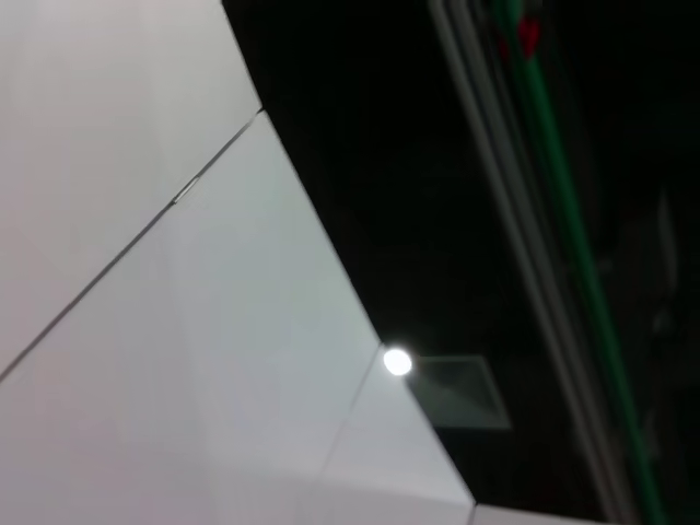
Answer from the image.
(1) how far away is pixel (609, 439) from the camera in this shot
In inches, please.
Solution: 135.4in
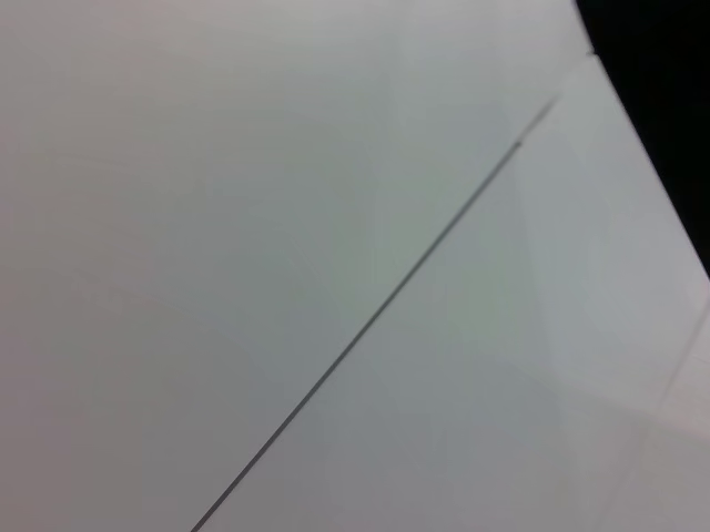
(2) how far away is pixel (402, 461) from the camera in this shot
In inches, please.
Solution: 24.8in
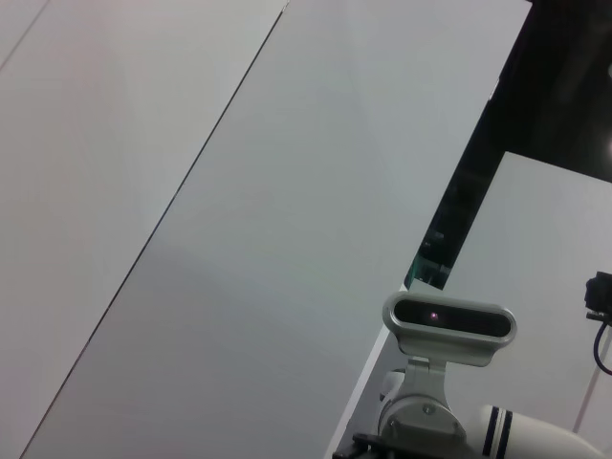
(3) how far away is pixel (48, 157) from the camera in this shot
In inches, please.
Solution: 26.1in
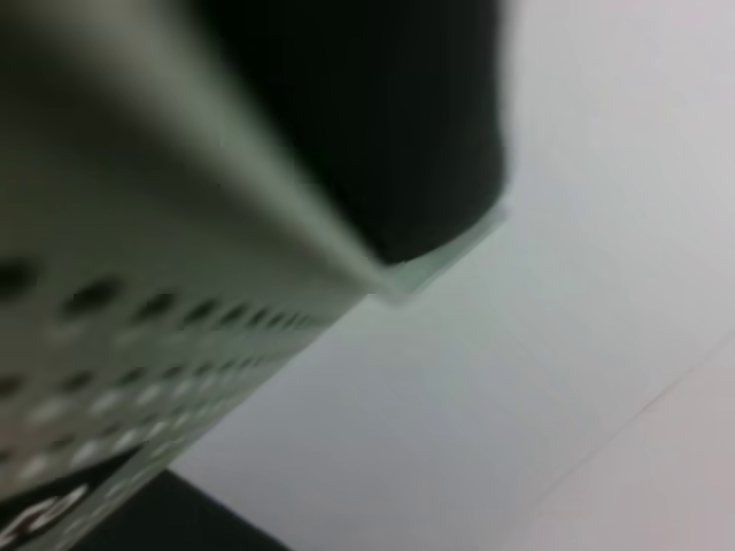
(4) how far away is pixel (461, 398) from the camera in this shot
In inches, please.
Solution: 18.6in
